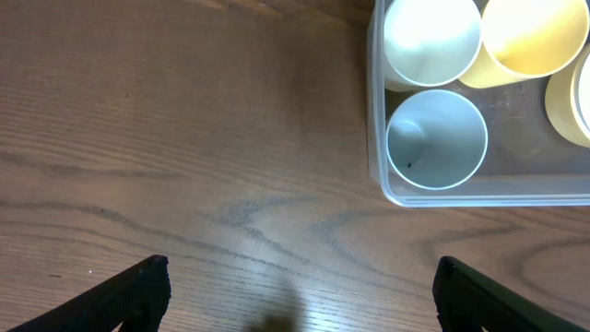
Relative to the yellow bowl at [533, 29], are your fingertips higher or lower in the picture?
In the picture, the fingertips appear lower than the yellow bowl at [533, 29].
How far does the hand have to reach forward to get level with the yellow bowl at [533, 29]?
That'd be 196 millimetres.
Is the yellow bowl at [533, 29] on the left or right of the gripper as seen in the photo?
Looks like right.
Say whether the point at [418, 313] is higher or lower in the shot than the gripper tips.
In the shot, the point at [418, 313] appears lower than the gripper tips.
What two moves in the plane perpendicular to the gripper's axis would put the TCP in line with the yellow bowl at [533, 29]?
Move 193 millimetres right and 66 millimetres up.
